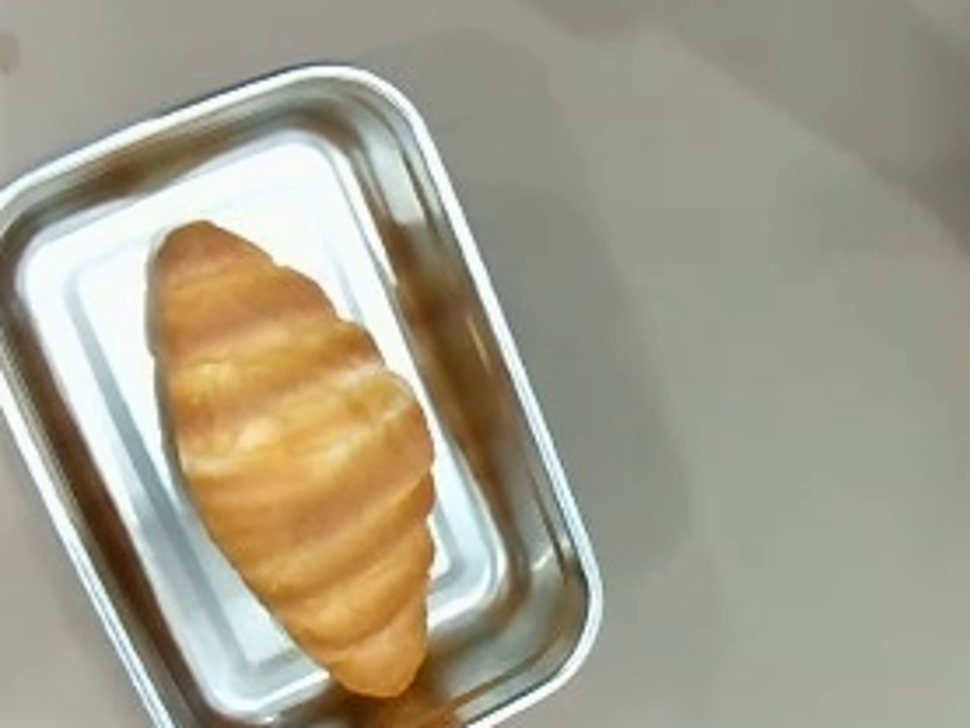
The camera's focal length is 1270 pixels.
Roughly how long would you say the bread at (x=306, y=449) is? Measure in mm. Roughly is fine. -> 125 mm
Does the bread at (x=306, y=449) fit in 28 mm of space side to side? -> no
